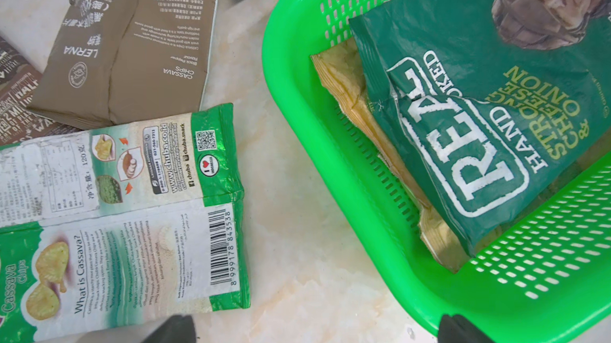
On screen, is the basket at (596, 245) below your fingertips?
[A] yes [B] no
[B]
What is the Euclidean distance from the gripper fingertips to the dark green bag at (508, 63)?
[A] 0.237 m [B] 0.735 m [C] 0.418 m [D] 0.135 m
[A]
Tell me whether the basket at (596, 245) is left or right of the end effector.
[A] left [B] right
[B]
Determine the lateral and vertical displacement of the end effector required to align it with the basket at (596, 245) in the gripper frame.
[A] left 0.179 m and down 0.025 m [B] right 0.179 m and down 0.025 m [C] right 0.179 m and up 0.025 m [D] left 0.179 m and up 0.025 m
[B]
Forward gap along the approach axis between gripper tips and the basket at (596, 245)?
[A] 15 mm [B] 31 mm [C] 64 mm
[C]
